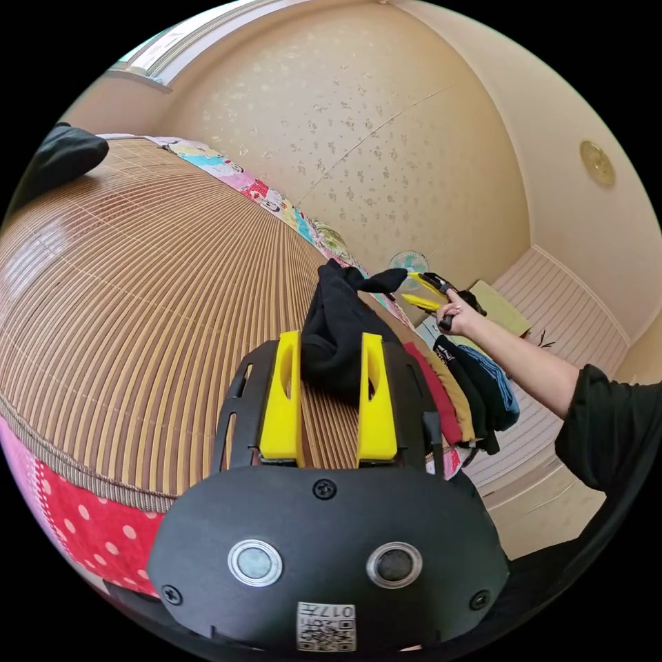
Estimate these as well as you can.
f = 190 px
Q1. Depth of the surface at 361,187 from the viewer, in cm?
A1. 127.1 cm

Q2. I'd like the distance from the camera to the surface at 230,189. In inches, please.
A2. 20.1 in

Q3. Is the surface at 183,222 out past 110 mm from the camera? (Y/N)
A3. Y

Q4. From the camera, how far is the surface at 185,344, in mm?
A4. 133 mm

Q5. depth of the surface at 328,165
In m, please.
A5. 1.114 m

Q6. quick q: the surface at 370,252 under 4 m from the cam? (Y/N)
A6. Y

